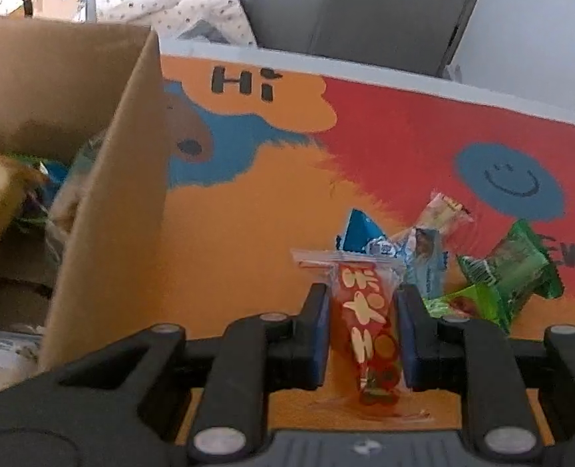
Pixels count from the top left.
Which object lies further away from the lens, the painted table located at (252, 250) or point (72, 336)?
The painted table located at (252, 250).
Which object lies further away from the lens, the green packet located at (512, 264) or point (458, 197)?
Point (458, 197).
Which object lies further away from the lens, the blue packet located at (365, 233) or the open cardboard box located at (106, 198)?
The blue packet.
